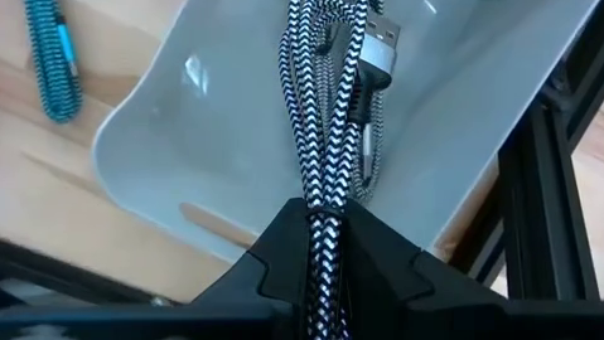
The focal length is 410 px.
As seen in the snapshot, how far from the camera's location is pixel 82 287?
253 millimetres

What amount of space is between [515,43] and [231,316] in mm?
198

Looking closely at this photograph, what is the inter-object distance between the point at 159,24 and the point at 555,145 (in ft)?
0.66

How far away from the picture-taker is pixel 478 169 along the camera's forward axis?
17.4 cm

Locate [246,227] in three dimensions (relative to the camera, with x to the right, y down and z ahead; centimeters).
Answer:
(-3.5, 3.5, 25.7)

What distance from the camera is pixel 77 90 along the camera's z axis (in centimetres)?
20.8

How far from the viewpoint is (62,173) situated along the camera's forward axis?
23.1 centimetres

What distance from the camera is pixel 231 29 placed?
21.9 centimetres

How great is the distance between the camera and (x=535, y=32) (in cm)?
18.0

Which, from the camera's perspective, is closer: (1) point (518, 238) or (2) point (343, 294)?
(2) point (343, 294)

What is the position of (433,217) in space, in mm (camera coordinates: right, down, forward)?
(58, 21, 186)

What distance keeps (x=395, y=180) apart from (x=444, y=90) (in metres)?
0.06

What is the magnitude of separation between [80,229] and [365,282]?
21.6 centimetres

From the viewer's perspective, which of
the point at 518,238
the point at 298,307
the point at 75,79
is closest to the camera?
the point at 298,307

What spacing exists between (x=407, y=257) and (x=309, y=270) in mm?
20

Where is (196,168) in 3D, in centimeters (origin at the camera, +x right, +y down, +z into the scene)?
(-6.2, -0.1, 24.1)

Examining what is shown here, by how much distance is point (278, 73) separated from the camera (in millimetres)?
229

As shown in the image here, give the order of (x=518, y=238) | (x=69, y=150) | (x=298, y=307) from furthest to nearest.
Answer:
(x=69, y=150), (x=518, y=238), (x=298, y=307)

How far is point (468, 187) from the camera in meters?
0.17

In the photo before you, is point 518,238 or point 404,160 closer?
point 518,238

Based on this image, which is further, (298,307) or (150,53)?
(150,53)

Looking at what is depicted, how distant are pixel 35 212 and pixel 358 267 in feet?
0.73

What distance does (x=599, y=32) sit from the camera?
235 millimetres
